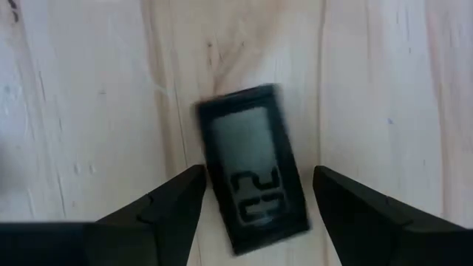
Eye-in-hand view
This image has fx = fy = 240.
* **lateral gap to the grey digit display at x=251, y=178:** Left 5 mm
